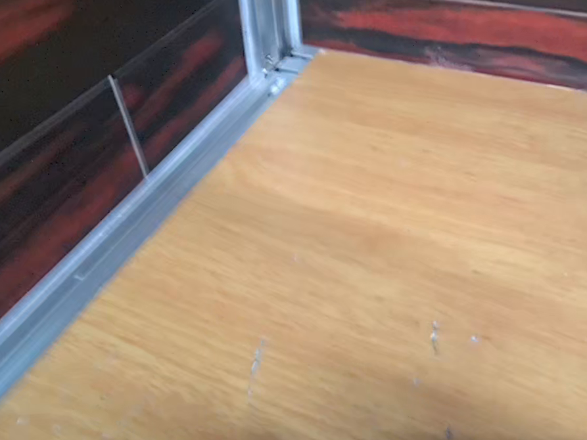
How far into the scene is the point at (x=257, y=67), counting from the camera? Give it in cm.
43.6
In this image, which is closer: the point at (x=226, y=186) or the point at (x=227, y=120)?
point at (x=226, y=186)
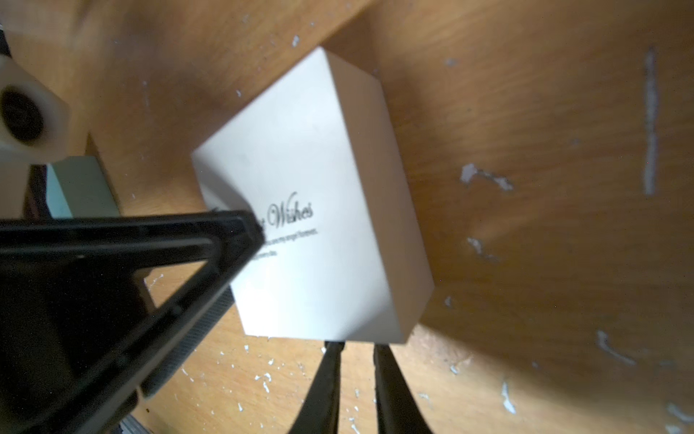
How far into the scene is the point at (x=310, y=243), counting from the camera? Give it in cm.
8.1
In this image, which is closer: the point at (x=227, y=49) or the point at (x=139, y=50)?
point at (x=227, y=49)
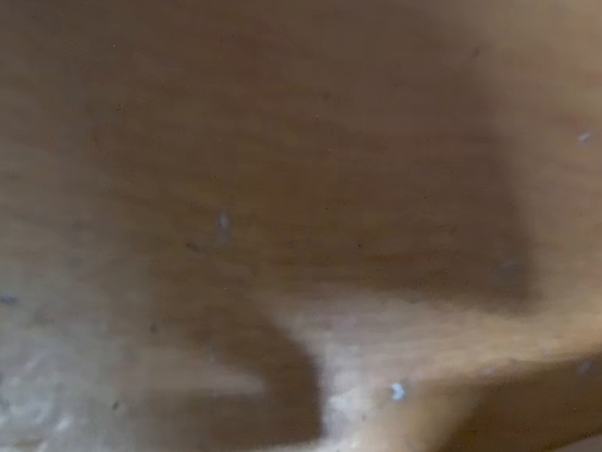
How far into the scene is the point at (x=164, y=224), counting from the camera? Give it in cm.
8.9
